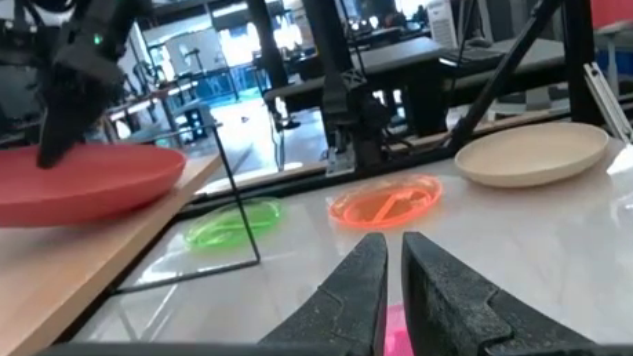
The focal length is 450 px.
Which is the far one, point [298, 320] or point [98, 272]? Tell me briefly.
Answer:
For point [298, 320] versus point [98, 272], the deeper object is point [98, 272].
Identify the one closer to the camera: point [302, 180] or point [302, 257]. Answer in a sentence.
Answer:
In the comparison between point [302, 180] and point [302, 257], the closer to the camera is point [302, 257].
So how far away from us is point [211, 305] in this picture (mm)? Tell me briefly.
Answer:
Judging by eye, point [211, 305] is 505 millimetres from the camera.
